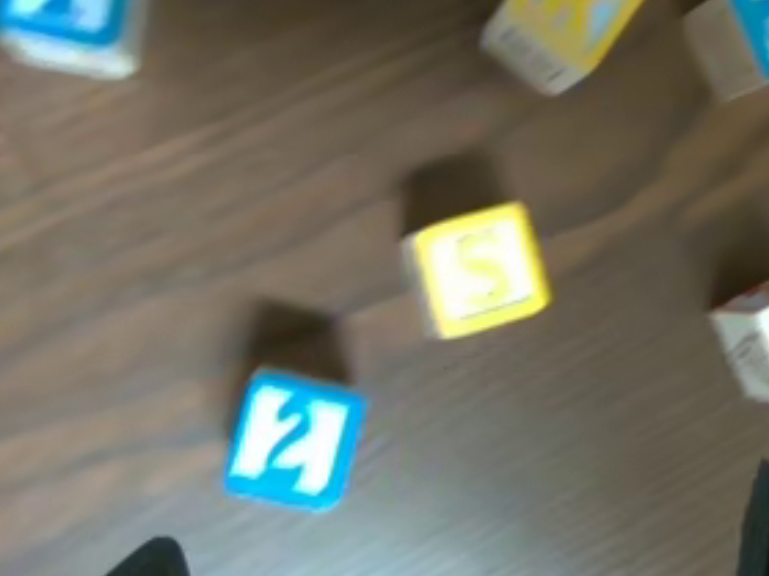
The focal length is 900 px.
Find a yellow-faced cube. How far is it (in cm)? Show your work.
Location: (475, 254)
Edge pixels: (420, 288), (539, 253)
Apparent size = sqrt((539 - 420)^2 + (288 - 253)^2) = 124 px
Actual size: about 3.3 cm
Distance from the camera = focal length * actual size / apparent size = 900 * 3.3 / 124 = 24.0 cm
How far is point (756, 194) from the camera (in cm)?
28.7
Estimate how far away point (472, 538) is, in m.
0.269
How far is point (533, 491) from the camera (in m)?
0.272
